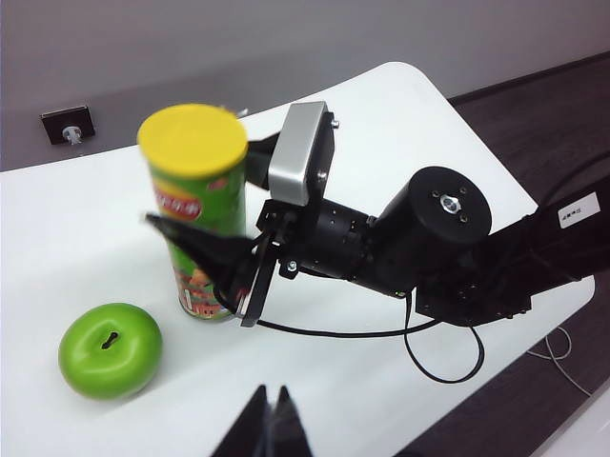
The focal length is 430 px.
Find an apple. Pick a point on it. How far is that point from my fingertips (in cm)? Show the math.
Where the fingertips would meet: at (270, 402), depth ≈ 9.5 cm
Apple: at (111, 347), depth ≈ 35.2 cm
Forward = object depth - fingertip depth = 35.2 - 9.5 = 25.7 cm
Right of the fingertips ≈ -15.4 cm
Down from the fingertips ≈ 5.7 cm
Straight-line distance = √(forward² + right² + down²) = √(25.7² + (-15.4)² + 5.7²) = 30.5 cm
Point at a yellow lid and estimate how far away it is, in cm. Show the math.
Pixel: (192, 140)
Edge pixels: (137, 140), (247, 140)
Size in the image = 247 - 137 = 110 px
Actual size ≈ 6.8 cm
Depth = focal length × actual size / size in the image = 430 × 6.8 / 110 = 26.6 cm
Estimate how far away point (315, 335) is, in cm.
45.8
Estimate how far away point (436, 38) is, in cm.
131.6
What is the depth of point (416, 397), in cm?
45.4
